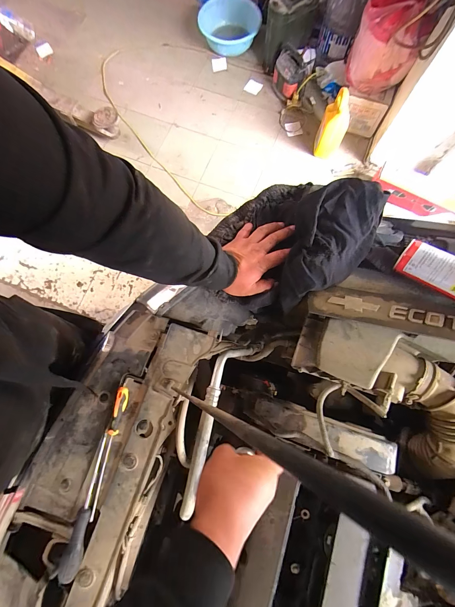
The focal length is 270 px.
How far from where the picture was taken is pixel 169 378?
51.9 cm

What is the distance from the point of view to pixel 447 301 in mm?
489

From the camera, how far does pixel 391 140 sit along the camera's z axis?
1.339 meters

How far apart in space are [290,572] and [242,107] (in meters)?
1.968

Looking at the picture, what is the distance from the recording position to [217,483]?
0.999 feet

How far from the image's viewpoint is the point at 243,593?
0.465 metres

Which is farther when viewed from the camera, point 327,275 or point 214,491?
point 327,275

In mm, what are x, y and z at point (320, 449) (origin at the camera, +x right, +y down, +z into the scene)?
(164, 258, 474)

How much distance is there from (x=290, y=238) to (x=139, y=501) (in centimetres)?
58.9

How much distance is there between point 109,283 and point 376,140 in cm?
155.7

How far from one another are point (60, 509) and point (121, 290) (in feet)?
3.263

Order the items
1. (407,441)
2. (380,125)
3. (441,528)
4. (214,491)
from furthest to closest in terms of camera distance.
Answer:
(380,125), (407,441), (441,528), (214,491)

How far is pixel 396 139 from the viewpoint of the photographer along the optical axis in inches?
52.36

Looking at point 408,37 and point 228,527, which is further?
point 408,37

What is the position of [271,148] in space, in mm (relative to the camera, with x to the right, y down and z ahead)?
(249, -886, 1535)

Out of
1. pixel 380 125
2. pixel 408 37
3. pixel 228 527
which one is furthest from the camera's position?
pixel 380 125

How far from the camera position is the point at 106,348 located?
1.865ft

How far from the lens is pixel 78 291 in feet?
4.441

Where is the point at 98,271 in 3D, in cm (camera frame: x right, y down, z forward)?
(-65.6, -16.5, 136.5)

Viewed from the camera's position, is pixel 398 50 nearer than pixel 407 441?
No

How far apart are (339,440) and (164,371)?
34.6cm

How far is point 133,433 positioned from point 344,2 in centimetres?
202.5

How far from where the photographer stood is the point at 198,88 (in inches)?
61.80
